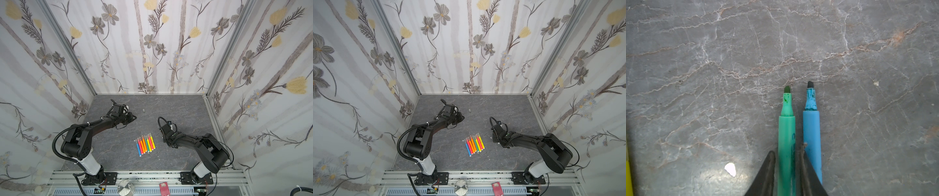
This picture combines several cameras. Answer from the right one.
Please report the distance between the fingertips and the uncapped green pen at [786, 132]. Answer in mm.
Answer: 22 mm
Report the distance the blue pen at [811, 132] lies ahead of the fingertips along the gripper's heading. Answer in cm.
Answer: 0.7 cm
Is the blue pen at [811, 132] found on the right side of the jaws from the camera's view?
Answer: yes
